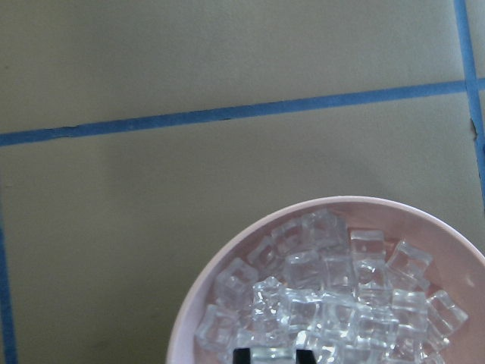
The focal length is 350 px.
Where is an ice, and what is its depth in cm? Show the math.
Location: (233, 284)
Edges: (228, 307), (242, 260)
Apparent size = sqrt((242 - 228)^2 + (307 - 260)^2) = 49 px
Actual size: about 3.3 cm
Distance from the camera = focal length * actual size / apparent size = 350 * 3.3 / 49 = 23.6 cm
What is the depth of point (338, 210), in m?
0.21
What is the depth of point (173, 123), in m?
0.29
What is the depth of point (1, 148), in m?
0.28
